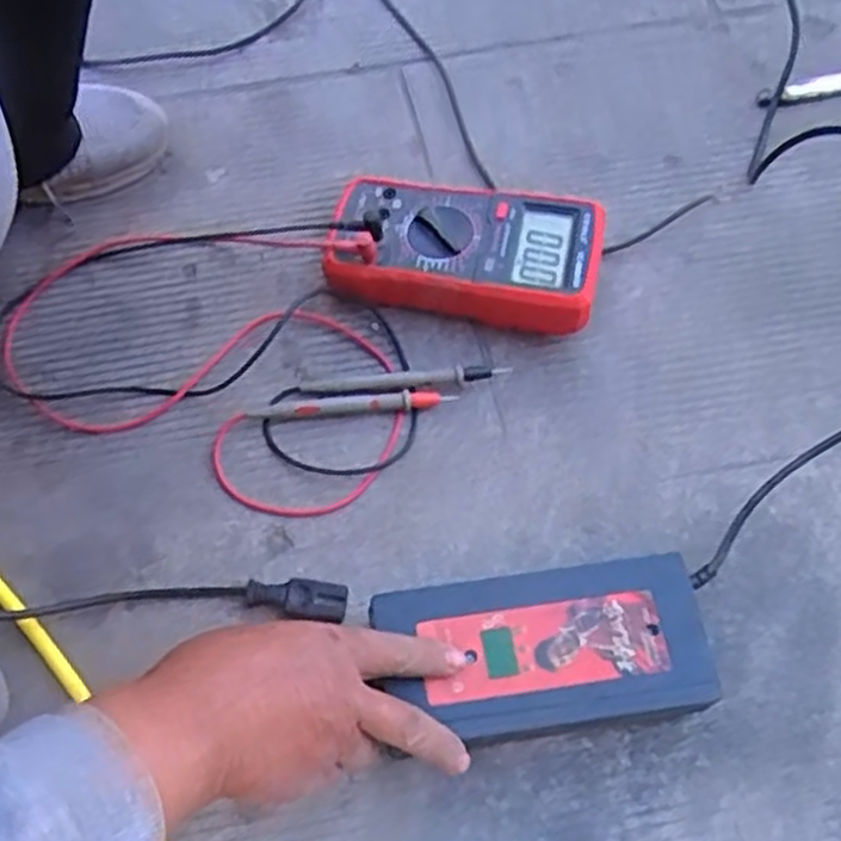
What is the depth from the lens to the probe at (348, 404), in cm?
57.9
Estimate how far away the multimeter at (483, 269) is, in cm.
61.2
